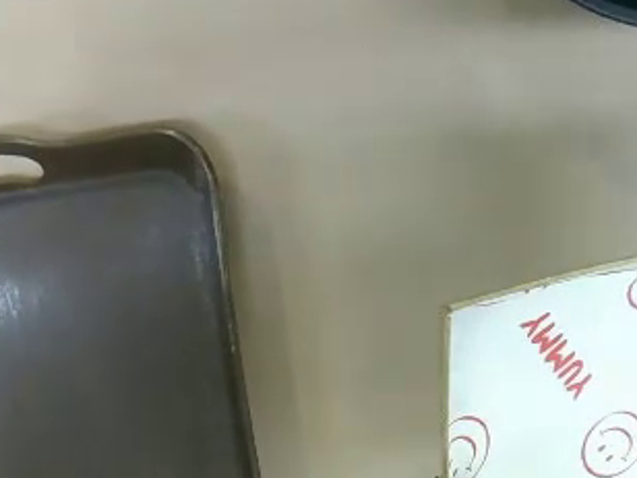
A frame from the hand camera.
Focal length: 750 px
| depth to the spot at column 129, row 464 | 40.4 cm |
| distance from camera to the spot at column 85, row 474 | 41.0 cm |
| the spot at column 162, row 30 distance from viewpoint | 37.1 cm |
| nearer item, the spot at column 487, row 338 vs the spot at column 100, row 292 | The spot at column 487, row 338 |
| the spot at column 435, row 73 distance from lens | 35.0 cm |
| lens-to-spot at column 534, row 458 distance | 14.0 cm |
